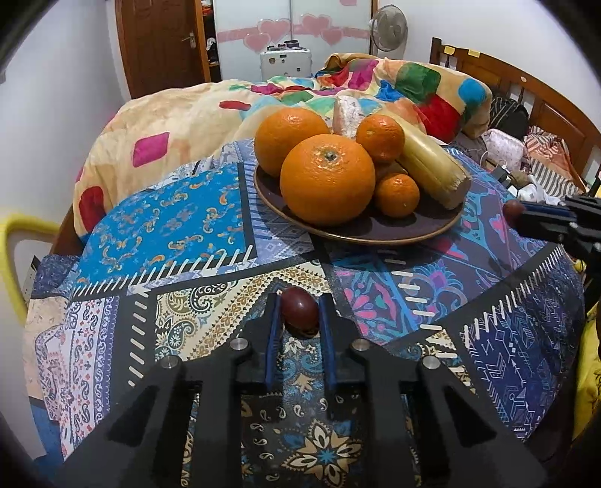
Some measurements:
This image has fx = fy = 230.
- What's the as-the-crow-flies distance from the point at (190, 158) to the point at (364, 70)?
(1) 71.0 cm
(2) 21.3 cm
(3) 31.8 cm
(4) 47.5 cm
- (1)
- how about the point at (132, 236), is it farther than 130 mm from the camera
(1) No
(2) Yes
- (2)
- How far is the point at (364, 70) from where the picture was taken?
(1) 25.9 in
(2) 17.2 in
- (1)
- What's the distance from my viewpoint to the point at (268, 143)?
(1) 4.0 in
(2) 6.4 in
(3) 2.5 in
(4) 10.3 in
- (2)
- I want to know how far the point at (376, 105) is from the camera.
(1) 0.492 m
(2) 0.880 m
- (1)
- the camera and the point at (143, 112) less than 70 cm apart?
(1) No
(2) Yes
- (2)
